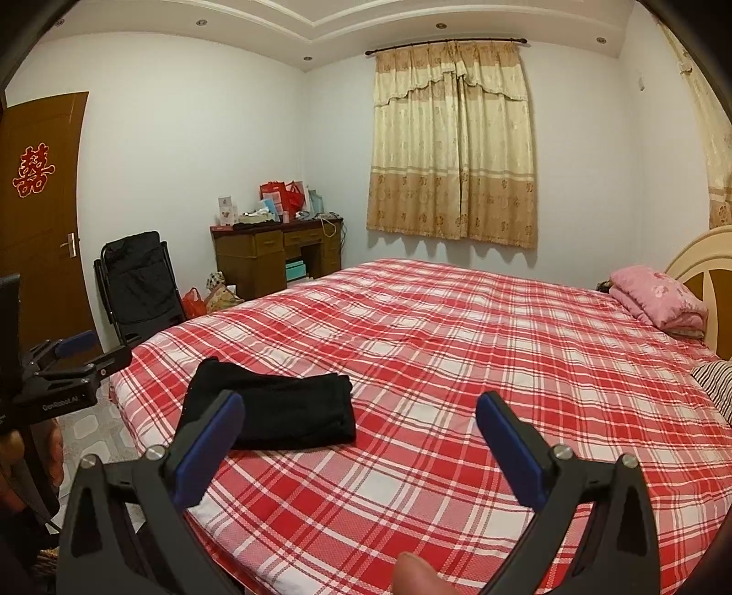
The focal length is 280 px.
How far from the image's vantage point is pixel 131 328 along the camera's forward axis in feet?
4.676

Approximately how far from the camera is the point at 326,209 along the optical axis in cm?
287.8

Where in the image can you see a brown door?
(45, 215)

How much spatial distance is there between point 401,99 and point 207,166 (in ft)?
6.068

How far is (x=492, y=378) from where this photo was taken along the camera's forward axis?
1.671 ft

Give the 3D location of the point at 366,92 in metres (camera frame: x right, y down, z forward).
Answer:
(0.086, -2.229, 2.204)

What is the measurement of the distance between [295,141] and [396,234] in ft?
5.148

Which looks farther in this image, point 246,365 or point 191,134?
point 191,134

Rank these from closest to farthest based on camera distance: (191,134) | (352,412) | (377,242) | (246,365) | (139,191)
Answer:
(352,412), (246,365), (139,191), (191,134), (377,242)

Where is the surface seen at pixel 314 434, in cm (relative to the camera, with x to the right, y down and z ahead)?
(-6.0, 16.9, 36.0)

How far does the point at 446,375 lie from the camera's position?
0.533 meters

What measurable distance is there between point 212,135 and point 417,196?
6.350ft

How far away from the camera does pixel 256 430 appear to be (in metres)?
0.360

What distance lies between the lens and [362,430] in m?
0.397

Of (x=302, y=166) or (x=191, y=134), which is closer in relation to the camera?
(x=191, y=134)

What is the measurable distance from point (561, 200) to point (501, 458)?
2413 millimetres

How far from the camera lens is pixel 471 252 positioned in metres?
2.244

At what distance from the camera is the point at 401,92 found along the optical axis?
1.980 meters
